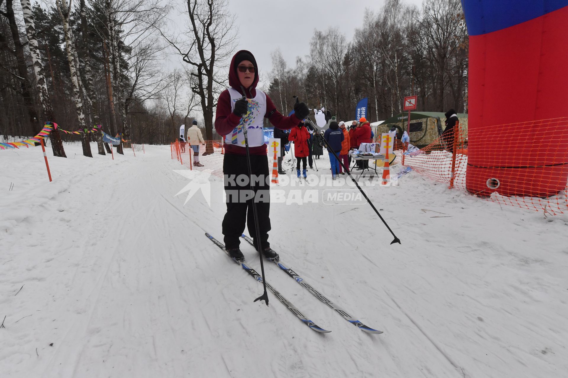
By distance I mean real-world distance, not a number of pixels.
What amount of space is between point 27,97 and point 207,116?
1004 cm

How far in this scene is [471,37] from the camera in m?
4.02

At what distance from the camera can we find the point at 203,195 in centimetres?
613

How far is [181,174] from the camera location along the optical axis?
9.33 meters

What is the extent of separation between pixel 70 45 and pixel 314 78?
2888cm

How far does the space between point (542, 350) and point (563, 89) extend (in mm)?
3683

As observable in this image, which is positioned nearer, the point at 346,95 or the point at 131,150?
the point at 131,150

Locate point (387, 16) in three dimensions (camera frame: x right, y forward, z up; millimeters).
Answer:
(10439, 24516, 17538)

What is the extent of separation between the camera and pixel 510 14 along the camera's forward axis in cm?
340

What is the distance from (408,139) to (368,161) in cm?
563

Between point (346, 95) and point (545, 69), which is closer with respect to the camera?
point (545, 69)

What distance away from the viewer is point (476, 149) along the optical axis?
4.00m

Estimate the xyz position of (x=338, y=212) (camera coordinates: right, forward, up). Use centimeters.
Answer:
(99, 441, -43)

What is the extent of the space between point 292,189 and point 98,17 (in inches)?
724

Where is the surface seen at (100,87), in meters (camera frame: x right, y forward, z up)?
(-19.99, 26.41, 11.08)

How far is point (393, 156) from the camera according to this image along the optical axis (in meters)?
8.25

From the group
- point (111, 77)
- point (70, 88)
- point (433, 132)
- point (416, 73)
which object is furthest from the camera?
point (416, 73)

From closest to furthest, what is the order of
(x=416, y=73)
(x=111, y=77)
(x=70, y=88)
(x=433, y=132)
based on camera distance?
(x=433, y=132) < (x=111, y=77) < (x=70, y=88) < (x=416, y=73)

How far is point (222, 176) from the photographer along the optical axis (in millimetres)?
8789

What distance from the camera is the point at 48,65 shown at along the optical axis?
21.7 meters

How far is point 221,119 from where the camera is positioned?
2.46 meters

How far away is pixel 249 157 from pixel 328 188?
172 inches
